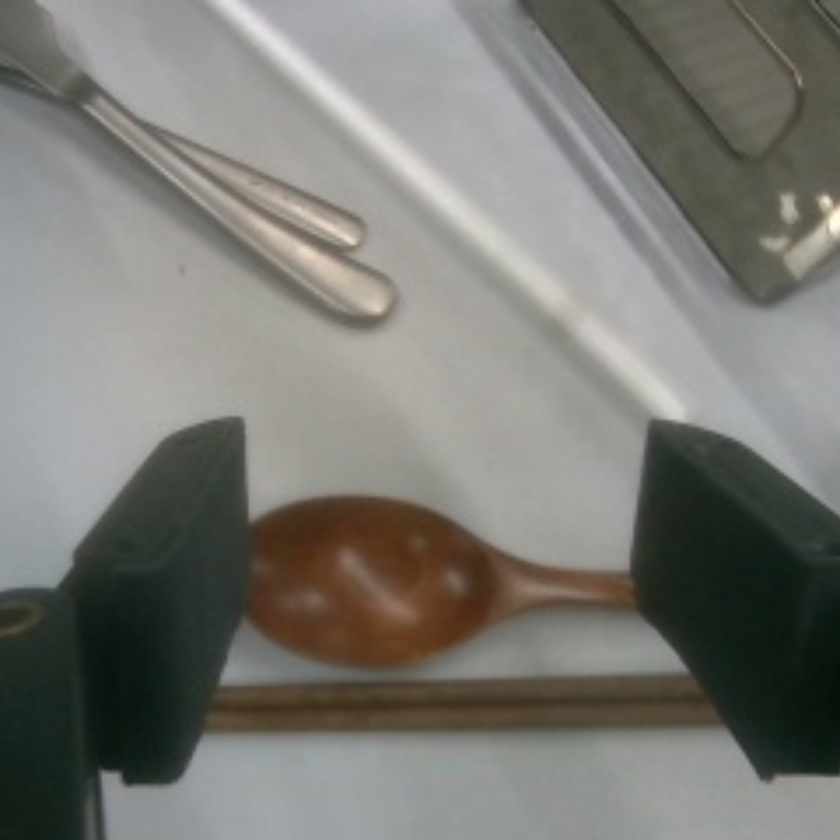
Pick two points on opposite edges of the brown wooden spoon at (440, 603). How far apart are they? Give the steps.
True span ≈ 3.1 cm
Opposite edges: (438, 653), (445, 520)
Span in pixels = √((445 − 438)² + (653 − 520)²) = 133 px
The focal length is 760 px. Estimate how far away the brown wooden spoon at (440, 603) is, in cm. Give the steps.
Distance = focal length × true span ÷ span in pixels = 760 × 3.1 ÷ 133 = 17.7 cm
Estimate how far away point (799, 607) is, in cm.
7.0
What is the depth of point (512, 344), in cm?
22.7
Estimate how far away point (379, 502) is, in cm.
18.9
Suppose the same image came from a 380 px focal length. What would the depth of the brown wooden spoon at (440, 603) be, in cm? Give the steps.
Distance = focal length × true span ÷ span in pixels = 380 × 3.1 ÷ 133 = 8.9 cm
